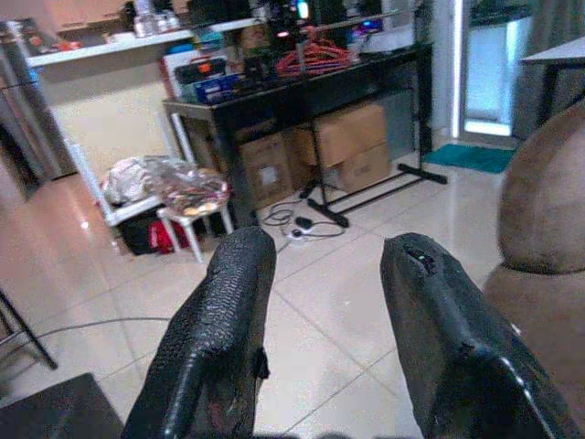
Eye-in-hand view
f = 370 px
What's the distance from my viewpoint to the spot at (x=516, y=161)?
30.5 in, roughly.
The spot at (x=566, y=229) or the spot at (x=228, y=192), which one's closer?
Looks like the spot at (x=566, y=229).
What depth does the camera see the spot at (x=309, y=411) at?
Estimated at 40.1 in.
